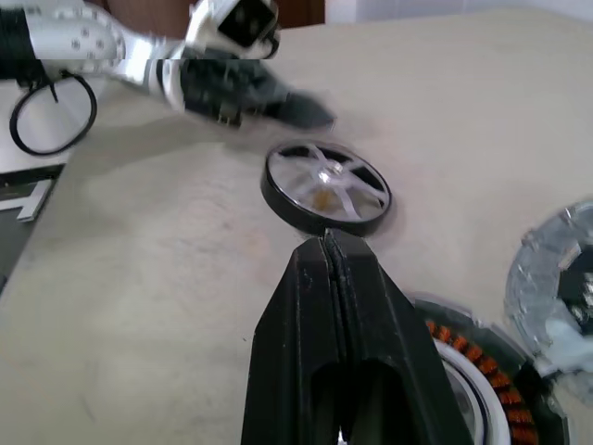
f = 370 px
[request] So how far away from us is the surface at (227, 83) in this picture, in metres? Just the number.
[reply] 0.267
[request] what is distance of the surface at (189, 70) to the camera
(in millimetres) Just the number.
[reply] 270
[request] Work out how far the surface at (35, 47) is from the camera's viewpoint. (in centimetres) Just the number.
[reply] 26.5
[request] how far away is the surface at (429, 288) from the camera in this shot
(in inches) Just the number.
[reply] 7.7
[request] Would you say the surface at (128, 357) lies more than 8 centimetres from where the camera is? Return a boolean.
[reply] True
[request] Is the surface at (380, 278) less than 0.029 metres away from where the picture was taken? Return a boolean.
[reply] False
